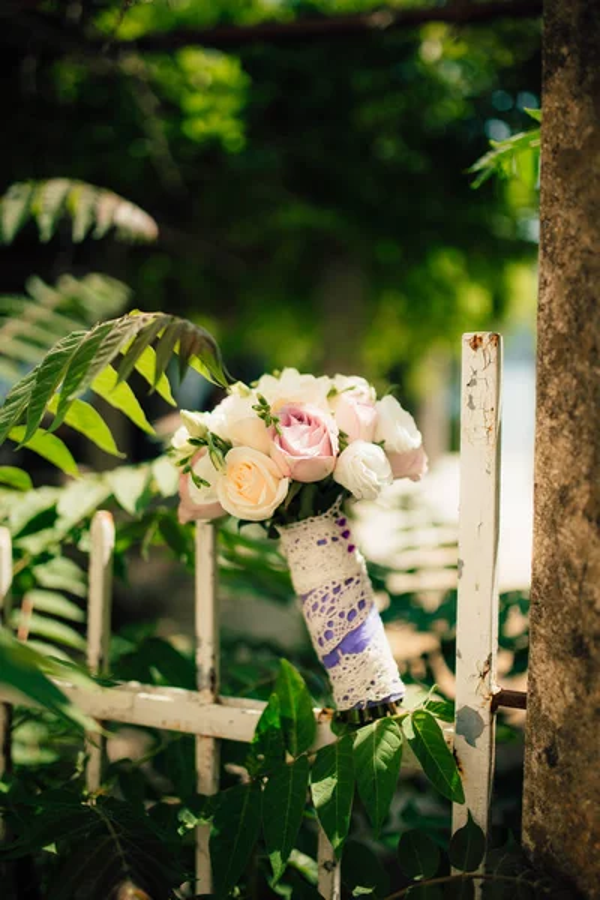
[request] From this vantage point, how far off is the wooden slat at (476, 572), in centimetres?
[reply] 98.4 cm.
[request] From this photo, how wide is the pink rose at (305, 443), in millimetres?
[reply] 52 mm.
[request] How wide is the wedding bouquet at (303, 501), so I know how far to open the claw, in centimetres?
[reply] 21.1 cm.
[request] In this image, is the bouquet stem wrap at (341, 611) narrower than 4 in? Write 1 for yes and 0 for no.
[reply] 1
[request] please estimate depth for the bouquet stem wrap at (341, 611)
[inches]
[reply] 40.1 in.
